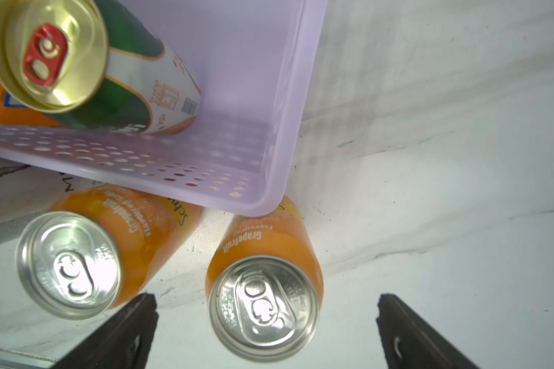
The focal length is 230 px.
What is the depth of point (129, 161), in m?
0.17
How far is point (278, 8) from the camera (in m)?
0.19
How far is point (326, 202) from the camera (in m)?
0.22
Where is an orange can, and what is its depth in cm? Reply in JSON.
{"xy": [265, 280], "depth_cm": 11.0}
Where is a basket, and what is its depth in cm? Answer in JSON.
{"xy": [238, 19], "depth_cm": 19.6}
